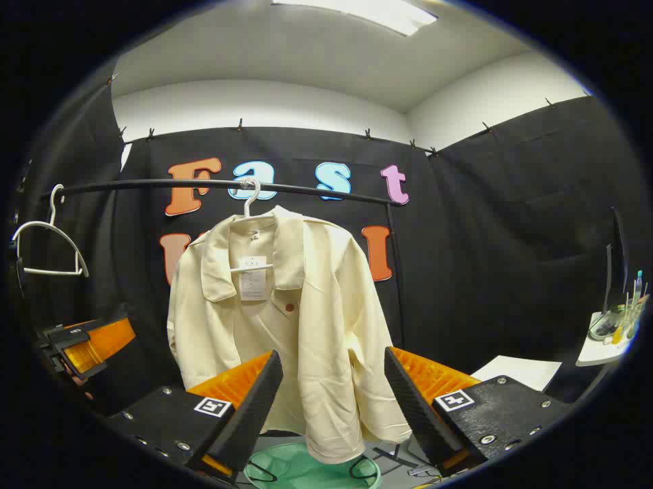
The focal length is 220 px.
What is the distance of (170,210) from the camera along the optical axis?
2.649 feet

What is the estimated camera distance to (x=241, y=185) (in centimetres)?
40.5

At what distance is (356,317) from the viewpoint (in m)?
0.32

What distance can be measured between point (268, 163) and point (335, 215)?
474 millimetres

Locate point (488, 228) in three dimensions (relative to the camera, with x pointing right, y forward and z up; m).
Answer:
(1.026, 1.094, 0.122)

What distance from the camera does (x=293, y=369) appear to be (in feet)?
1.14

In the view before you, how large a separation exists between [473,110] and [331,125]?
156.1cm

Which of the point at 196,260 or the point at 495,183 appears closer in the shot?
the point at 196,260

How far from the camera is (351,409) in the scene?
252mm

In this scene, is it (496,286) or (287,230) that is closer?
(287,230)

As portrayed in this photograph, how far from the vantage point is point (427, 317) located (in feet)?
3.89

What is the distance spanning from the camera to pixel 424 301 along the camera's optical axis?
3.929 feet

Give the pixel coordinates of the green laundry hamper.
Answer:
[305,472]

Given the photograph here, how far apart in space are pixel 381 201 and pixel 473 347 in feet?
4.32

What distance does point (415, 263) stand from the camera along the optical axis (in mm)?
1226

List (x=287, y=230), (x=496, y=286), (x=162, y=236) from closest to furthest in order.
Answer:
(x=287, y=230), (x=162, y=236), (x=496, y=286)

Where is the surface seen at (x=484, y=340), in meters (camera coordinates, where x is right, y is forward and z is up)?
(1.028, 0.995, -0.698)

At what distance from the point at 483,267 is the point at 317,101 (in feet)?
7.53
